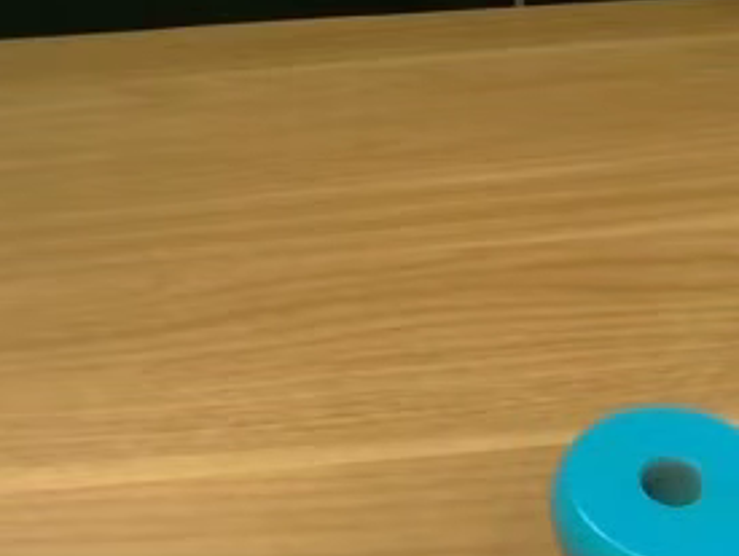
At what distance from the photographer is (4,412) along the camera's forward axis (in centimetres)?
34.0

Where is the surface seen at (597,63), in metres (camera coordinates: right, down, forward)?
(0.118, -0.111, 0.531)

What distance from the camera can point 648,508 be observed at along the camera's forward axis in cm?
26.6

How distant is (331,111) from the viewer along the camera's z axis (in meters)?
0.503

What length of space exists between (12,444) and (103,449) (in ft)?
0.096

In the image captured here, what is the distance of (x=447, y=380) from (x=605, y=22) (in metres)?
0.312

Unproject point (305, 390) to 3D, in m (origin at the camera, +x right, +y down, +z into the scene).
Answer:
(-0.020, 0.035, 0.341)

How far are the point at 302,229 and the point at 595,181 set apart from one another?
0.124 metres

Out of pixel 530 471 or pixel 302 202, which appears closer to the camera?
pixel 530 471

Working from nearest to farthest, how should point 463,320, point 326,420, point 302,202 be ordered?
point 326,420, point 463,320, point 302,202

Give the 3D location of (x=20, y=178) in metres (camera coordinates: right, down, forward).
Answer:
(-0.152, -0.044, 0.463)

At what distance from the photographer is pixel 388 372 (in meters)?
0.346

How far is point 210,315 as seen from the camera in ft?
1.235

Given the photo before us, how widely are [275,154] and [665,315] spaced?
0.193 m

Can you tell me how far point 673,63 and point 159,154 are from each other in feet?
0.855

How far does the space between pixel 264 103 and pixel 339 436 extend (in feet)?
0.772

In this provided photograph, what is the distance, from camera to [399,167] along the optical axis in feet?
1.492

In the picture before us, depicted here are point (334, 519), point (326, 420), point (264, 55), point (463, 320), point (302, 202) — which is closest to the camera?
point (334, 519)

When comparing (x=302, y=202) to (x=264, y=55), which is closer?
(x=302, y=202)

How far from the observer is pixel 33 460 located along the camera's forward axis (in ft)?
1.057

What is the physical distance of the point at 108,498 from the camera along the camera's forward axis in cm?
30.8

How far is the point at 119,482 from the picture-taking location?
1.026ft
